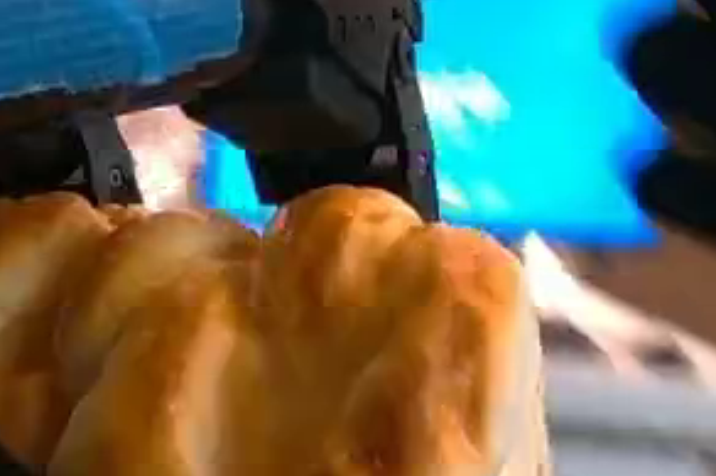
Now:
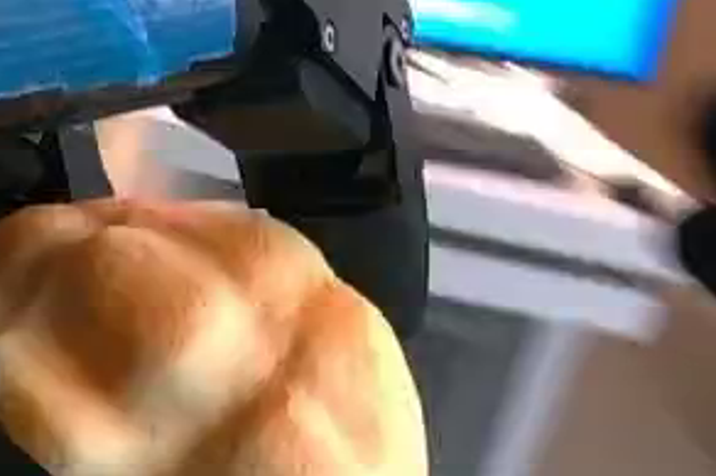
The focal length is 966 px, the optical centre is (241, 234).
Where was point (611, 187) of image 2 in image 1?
[646, 356]
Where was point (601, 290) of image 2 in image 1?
[658, 463]
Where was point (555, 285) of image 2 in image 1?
[607, 463]
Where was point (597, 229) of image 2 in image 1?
[639, 396]
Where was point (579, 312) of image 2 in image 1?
out of view
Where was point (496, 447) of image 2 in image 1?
out of view
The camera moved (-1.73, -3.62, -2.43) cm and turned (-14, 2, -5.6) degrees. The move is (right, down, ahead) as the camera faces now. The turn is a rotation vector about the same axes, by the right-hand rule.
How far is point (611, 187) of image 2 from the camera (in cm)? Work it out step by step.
In image 1: (646, 356)
Lens distortion: small
Without the rotation = (646, 356) rotated by (14, -2, 5.6) degrees = (603, 156)
Disparity in y = 156 − 187 = -31 px
Pixels from centre = 156 − 234 = -78 px
Depth = (focal length × move down − pixels from centre × move ahead) ÷ disparity = (966 × (-3.62) − (-78) × (-2.43)) ÷ (-31) = (-3496.92 − 189.54) ÷ (-31) = -3686.46 ÷ (-31) = 118.9 cm
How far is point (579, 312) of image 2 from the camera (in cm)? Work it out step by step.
In image 1: out of view, so can't triangulate
Depth by eye ≈ 111.4 cm
